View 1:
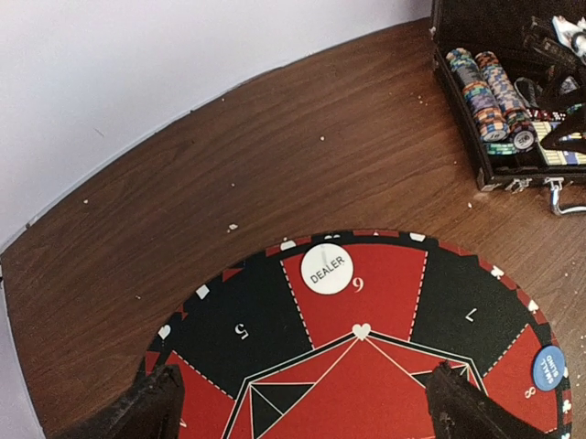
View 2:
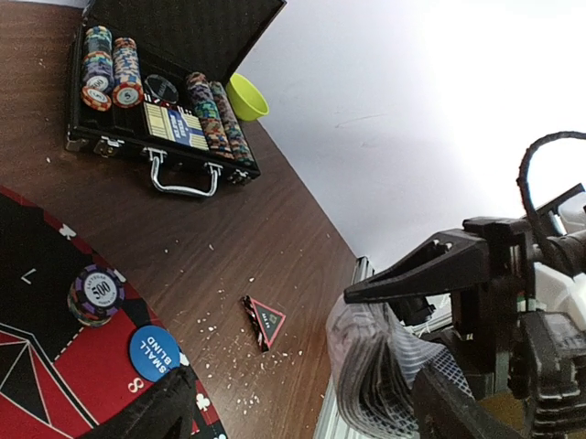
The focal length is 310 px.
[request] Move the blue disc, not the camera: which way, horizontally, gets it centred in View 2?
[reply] right
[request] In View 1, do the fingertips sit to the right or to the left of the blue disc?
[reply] left
